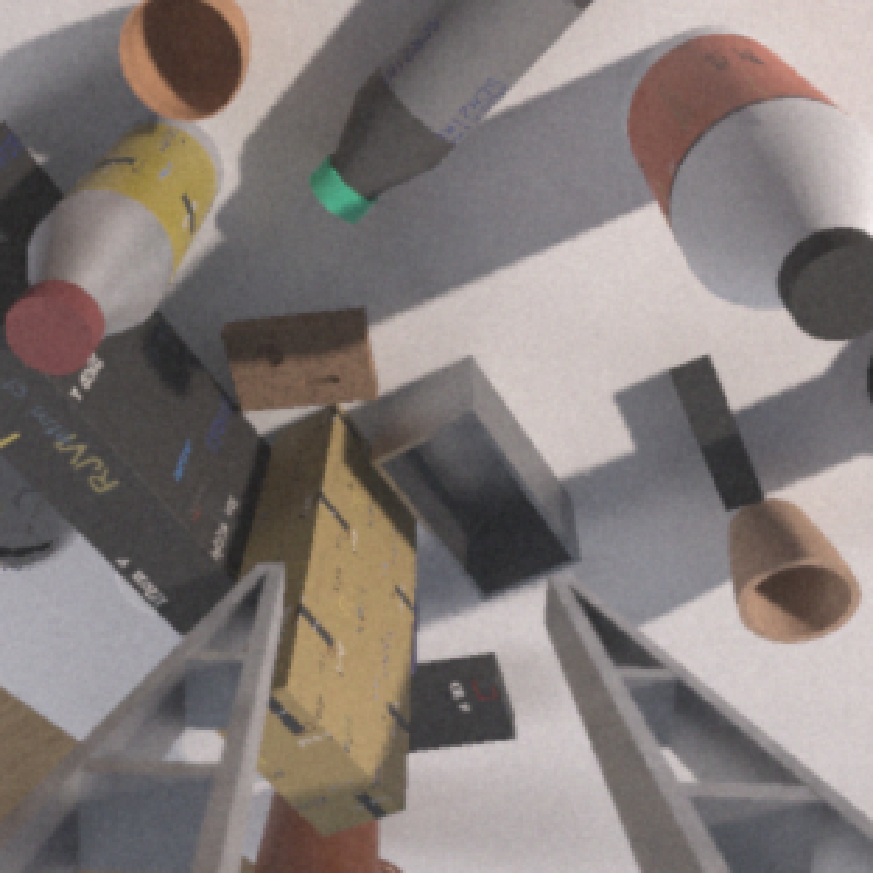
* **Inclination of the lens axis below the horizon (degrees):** 55 degrees
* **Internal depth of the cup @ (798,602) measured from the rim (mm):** 52 mm
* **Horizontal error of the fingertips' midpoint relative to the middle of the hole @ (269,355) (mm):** 174 mm
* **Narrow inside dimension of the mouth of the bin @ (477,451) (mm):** 53 mm
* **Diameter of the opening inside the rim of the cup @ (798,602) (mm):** 51 mm
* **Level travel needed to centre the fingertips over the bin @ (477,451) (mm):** 221 mm
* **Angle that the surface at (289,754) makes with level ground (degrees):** 0 degrees
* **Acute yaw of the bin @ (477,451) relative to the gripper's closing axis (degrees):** 54 degrees
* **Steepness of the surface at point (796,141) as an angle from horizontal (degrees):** 61 degrees
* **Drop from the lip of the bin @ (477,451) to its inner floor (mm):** 50 mm
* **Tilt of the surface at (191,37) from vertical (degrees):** 90 degrees
